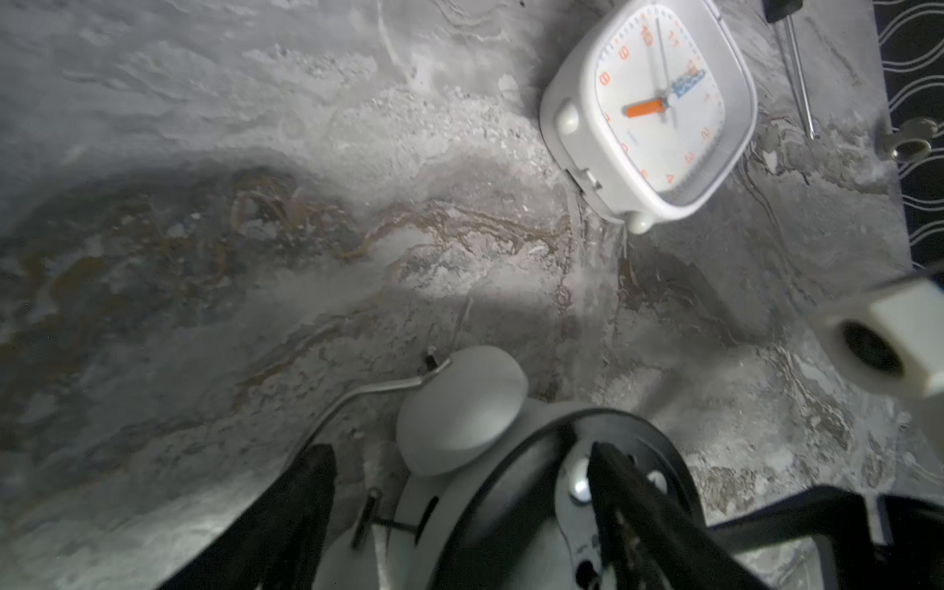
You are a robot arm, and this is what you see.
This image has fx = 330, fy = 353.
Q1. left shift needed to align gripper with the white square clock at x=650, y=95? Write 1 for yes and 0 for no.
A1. 0

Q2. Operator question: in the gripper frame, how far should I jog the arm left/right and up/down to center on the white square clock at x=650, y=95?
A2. 88 mm right, then 91 mm up.

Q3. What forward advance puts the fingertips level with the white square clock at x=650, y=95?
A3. 114 mm.

